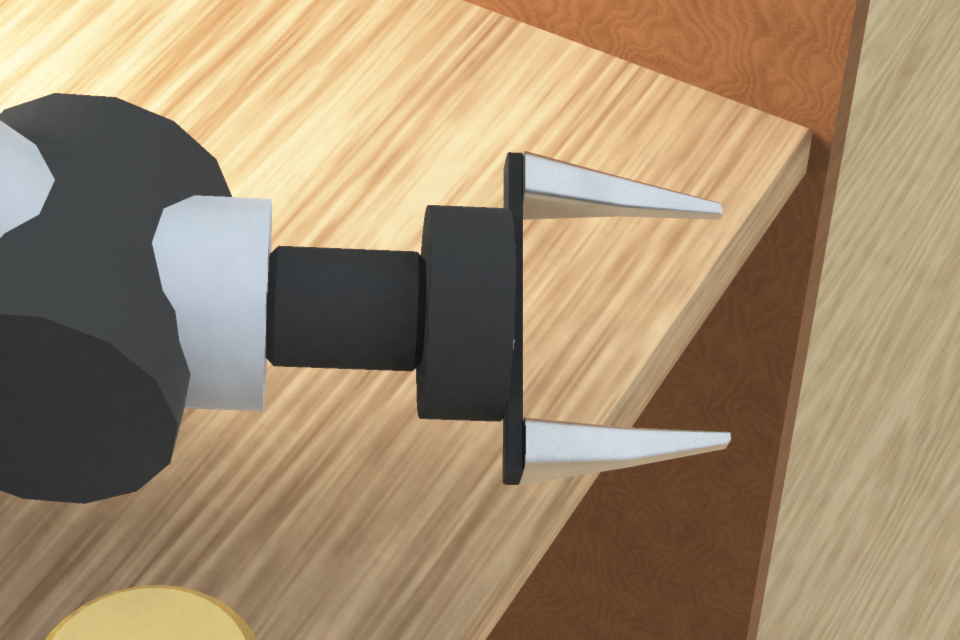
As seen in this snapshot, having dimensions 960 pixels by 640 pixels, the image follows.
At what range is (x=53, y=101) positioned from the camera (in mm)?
766

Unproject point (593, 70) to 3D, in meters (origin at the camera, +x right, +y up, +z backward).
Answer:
(0.054, 0.119, -1.030)

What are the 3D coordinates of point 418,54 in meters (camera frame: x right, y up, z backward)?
(-0.029, 0.127, -1.036)

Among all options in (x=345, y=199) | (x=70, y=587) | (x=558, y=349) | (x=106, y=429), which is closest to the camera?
(x=106, y=429)

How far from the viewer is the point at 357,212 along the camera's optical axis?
963mm

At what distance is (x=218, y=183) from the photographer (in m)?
0.79

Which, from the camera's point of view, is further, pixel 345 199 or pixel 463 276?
pixel 345 199

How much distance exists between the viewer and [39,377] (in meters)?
0.72

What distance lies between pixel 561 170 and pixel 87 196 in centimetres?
17.3

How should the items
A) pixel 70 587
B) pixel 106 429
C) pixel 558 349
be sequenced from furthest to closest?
pixel 558 349
pixel 70 587
pixel 106 429

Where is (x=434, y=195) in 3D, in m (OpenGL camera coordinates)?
(-0.020, 0.056, -0.971)

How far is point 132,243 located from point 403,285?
9.6cm

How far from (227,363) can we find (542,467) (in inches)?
4.51

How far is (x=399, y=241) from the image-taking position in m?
0.95

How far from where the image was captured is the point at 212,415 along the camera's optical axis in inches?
34.73

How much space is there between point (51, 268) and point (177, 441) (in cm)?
17.6

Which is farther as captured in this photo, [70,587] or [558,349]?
[558,349]

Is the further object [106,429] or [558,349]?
[558,349]

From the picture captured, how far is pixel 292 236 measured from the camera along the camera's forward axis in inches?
37.49

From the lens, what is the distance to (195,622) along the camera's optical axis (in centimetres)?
68.0

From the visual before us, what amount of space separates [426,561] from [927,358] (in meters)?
1.05

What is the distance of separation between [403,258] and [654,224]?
220mm

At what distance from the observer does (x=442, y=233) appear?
752 mm
